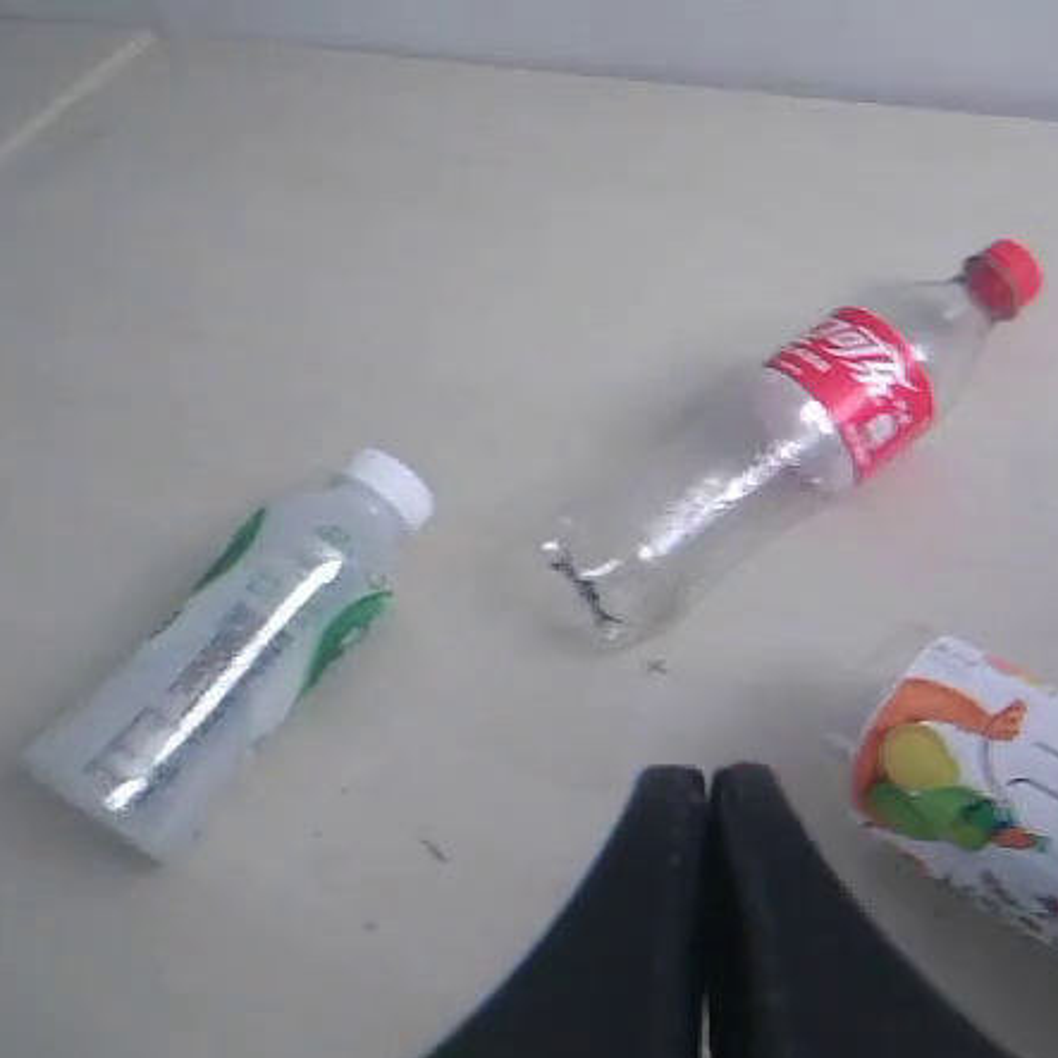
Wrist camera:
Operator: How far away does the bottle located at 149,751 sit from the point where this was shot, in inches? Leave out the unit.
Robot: 16.5
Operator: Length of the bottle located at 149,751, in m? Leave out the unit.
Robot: 0.174
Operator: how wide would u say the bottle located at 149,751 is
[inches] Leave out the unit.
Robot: 2.1
